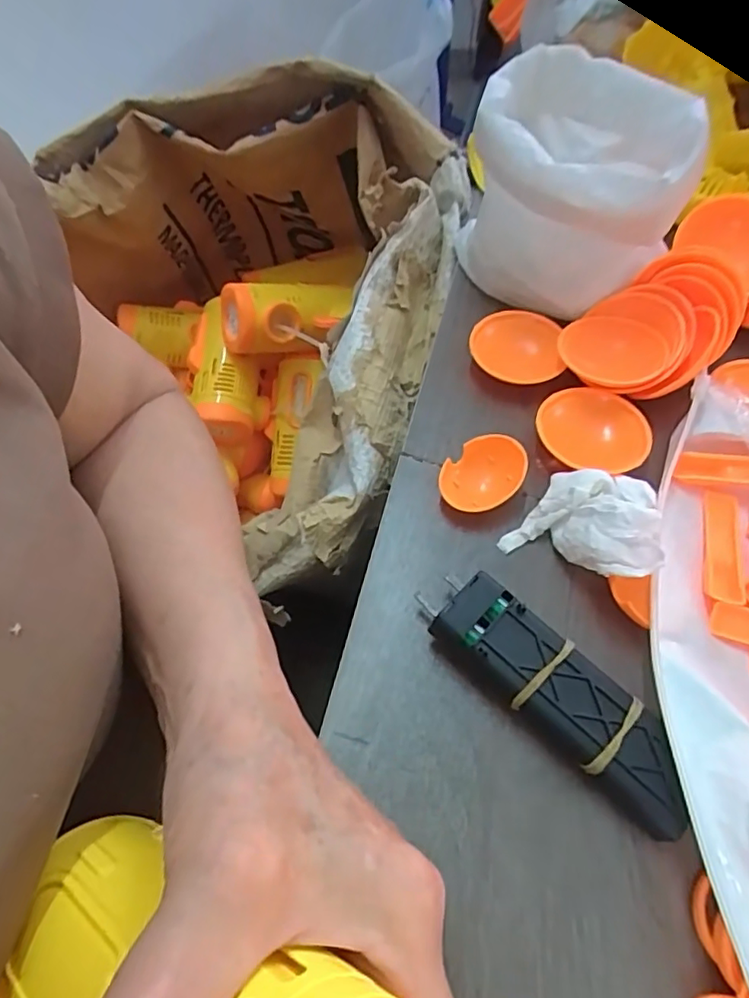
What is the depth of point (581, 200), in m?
0.289
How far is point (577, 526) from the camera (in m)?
0.239
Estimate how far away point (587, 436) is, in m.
0.281
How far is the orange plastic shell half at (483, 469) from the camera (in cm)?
27.9
